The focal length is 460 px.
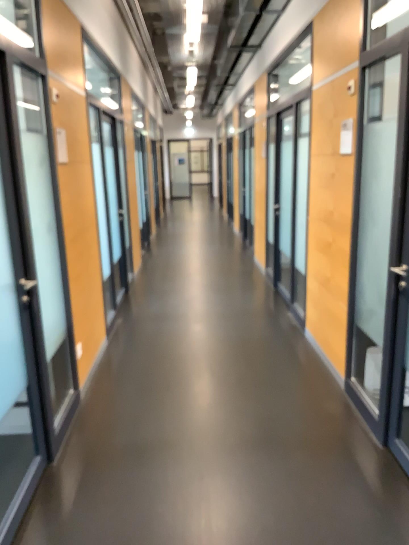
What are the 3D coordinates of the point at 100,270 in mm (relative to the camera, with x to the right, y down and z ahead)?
(-902, 34, 4020)

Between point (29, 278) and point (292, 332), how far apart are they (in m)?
2.67

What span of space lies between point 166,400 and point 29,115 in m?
1.94

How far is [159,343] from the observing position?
4074 millimetres

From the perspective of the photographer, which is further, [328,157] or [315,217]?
[315,217]

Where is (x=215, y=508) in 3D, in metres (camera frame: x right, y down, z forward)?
(0.05, 1.12, 2.12)

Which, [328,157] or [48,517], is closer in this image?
[48,517]

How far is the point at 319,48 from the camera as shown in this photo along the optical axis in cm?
349

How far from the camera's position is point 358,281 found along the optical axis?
297 centimetres

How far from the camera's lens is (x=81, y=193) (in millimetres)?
3373

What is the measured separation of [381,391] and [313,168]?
6.42 ft

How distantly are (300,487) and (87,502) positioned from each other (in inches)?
40.3

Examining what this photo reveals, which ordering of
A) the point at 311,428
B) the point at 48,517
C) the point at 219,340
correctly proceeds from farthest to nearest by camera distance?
the point at 219,340, the point at 311,428, the point at 48,517

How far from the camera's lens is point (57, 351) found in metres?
2.71

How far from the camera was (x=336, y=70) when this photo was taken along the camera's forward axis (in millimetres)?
3137

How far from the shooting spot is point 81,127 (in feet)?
11.4

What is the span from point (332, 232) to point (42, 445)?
89.2 inches

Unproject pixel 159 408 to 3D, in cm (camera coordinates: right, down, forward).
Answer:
(-28, 92, 300)

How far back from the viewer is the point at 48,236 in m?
2.66

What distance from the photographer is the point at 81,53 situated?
351cm

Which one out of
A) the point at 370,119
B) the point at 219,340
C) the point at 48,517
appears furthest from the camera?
the point at 219,340

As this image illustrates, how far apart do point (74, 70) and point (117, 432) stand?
98.8 inches

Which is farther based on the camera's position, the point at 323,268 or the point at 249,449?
the point at 323,268
